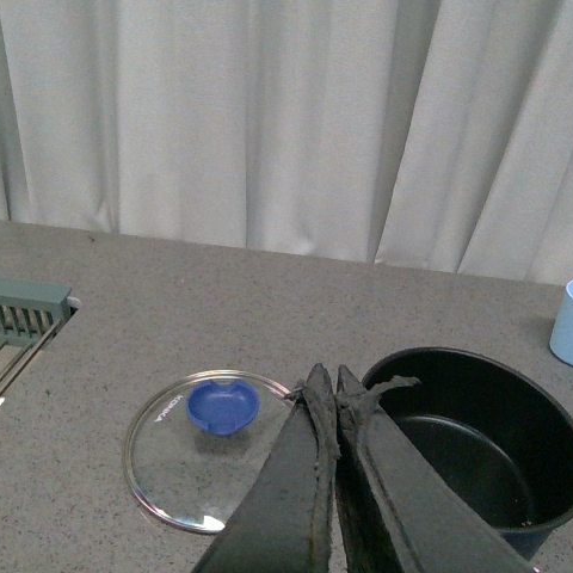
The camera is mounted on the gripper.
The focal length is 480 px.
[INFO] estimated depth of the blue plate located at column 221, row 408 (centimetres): 40.3
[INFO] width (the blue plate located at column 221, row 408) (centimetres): 6.0
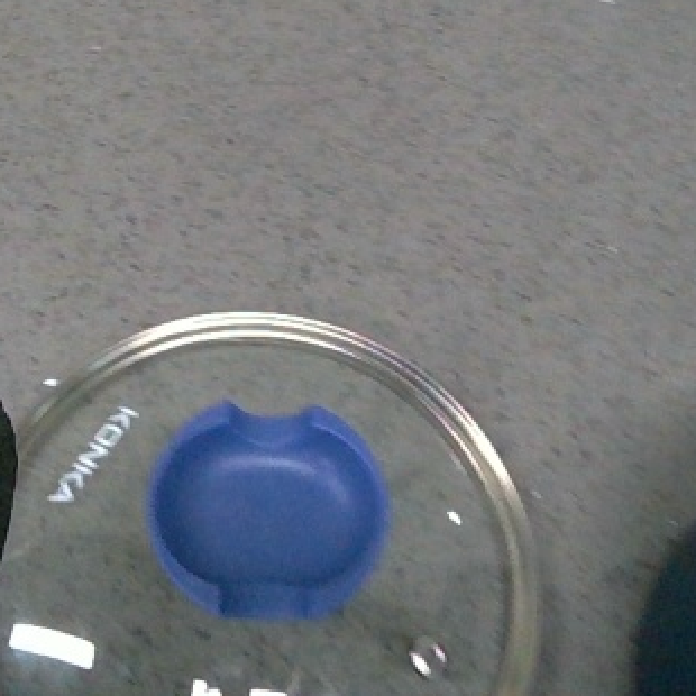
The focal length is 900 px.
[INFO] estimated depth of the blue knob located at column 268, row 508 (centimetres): 23.1
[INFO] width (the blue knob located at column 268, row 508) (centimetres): 5.9
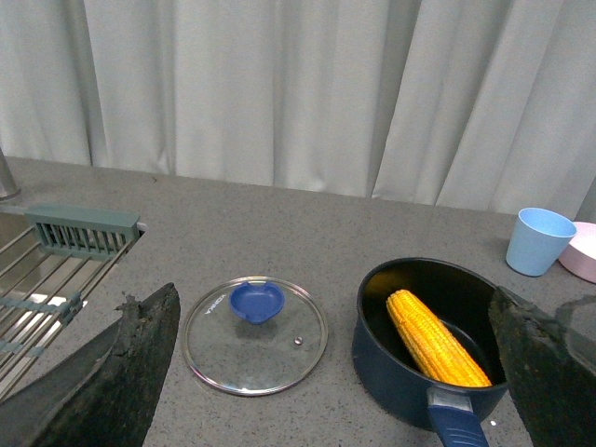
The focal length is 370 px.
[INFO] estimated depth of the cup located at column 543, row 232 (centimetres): 51.2
